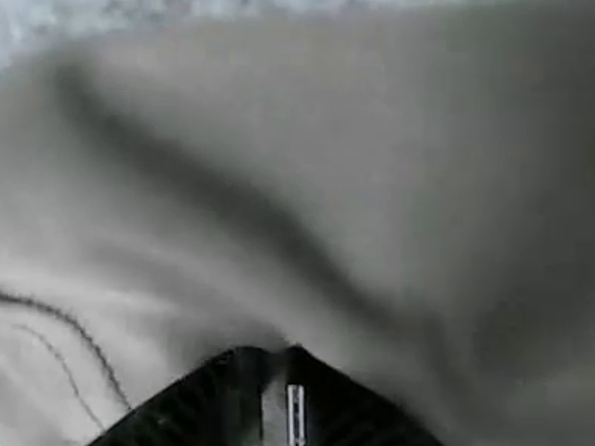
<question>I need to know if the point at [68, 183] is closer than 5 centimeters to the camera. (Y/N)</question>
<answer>N</answer>
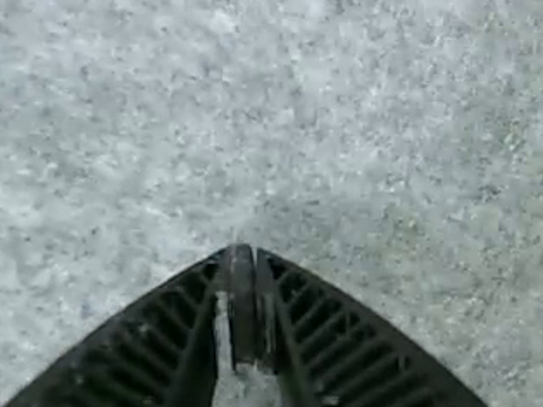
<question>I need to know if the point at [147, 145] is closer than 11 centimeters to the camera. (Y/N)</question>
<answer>N</answer>
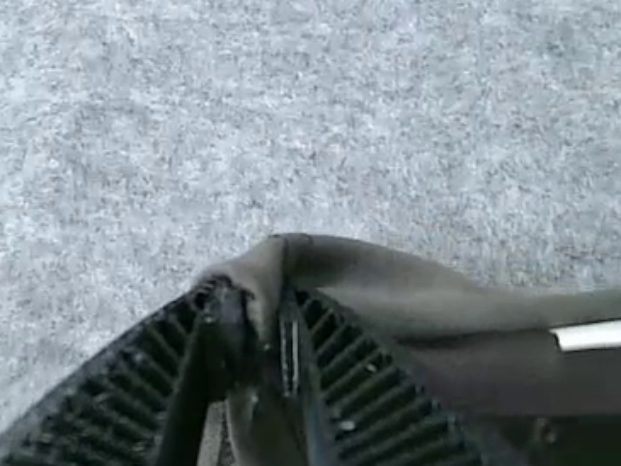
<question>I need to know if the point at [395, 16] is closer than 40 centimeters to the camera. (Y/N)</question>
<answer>Y</answer>
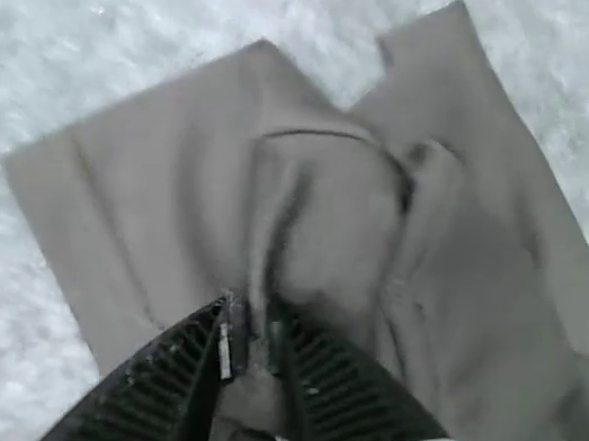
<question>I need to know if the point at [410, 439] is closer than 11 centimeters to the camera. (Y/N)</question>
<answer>Y</answer>
